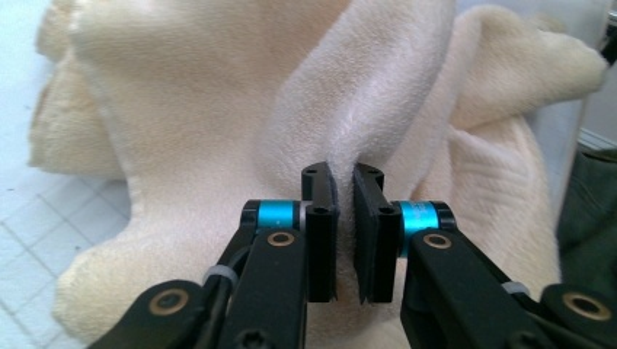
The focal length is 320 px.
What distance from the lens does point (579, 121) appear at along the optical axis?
0.754 ft

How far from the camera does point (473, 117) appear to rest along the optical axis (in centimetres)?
17.3

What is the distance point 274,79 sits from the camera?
0.163m

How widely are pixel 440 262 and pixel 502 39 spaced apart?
0.528ft

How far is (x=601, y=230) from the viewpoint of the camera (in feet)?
0.829

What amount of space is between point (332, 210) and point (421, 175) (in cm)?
8.0

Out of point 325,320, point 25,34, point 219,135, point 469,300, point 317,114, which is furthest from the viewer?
point 25,34

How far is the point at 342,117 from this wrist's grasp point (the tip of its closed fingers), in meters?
0.029

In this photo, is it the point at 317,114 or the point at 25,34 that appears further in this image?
the point at 25,34

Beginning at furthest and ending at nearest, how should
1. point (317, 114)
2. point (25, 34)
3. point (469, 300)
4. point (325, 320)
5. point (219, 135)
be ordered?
point (25, 34)
point (219, 135)
point (317, 114)
point (325, 320)
point (469, 300)

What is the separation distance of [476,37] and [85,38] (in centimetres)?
17.8

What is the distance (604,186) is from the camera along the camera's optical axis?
0.268m

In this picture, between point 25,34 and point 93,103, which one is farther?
point 25,34

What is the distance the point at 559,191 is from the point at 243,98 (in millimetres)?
198

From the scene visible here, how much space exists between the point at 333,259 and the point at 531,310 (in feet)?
0.140

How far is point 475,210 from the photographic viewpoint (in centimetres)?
15.6

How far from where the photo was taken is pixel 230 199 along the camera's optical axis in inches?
5.92

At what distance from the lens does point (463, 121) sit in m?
0.174

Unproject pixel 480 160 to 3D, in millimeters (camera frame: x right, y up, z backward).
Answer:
(89, 7, -163)

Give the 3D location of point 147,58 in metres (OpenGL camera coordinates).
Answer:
(-0.063, 0.046, -0.124)

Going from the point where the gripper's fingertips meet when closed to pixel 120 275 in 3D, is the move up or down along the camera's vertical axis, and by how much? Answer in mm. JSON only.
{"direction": "down", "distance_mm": 26}

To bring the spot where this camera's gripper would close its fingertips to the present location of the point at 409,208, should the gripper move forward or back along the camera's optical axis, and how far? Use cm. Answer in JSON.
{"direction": "back", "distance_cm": 3.1}

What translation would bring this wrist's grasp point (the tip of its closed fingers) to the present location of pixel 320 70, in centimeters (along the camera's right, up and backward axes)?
(-0.5, 5.0, -1.4)

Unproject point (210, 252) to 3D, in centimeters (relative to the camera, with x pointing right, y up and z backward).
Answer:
(-3.8, -3.0, -12.1)

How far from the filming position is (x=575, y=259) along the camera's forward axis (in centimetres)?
24.3

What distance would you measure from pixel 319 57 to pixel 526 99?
12.1 cm

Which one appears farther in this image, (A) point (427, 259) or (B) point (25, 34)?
(B) point (25, 34)
